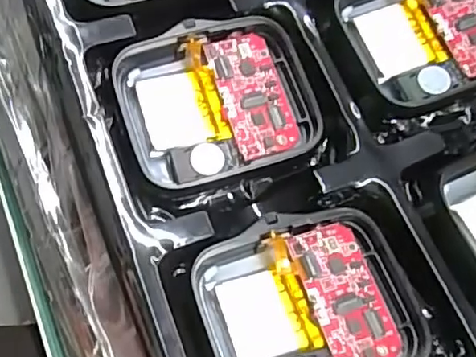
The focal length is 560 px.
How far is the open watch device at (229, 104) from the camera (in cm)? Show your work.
Edge pixels: (127, 135), (304, 75)
Real size ≈ 4.3 cm
Apparent size = √((304 − 127)² + (135 − 75)²) = 187 px
Distance from the camera = focal length × real size / apparent size = 560 × 4.3 / 187 = 12.9 cm
